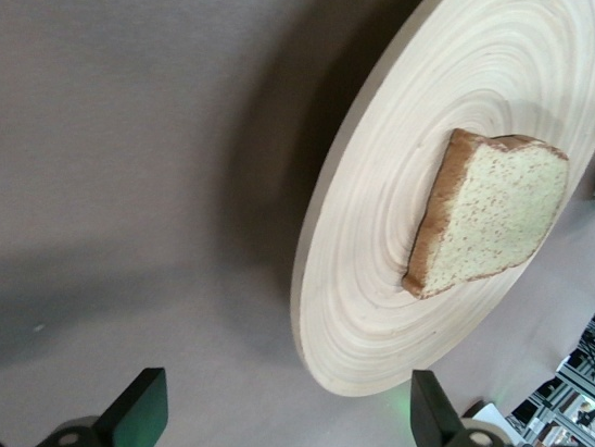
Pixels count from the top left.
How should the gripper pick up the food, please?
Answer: Please grip the bread slice gently by its crust so that the soft inside isn't squashed or torn.
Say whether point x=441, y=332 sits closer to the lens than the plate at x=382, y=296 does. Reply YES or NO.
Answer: NO.
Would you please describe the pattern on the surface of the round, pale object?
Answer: It has curving, ring-like lines that resemble wood grain.
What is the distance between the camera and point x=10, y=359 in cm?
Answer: About 16.3cm.
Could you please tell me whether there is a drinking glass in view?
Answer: No, there isn't one.
